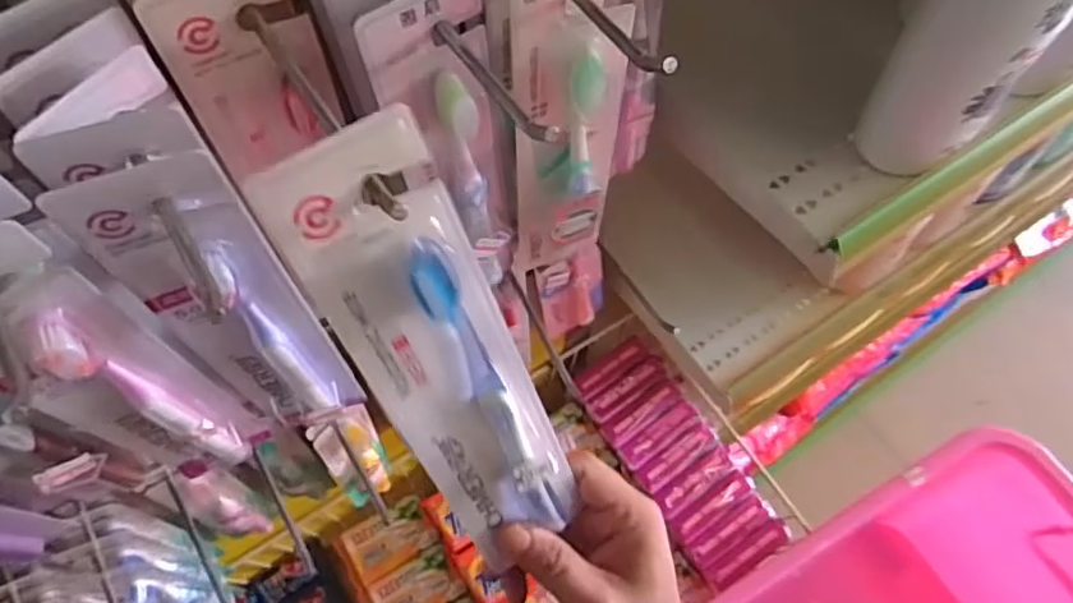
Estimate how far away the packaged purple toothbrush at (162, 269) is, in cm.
31.2
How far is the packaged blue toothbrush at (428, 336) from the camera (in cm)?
28.7
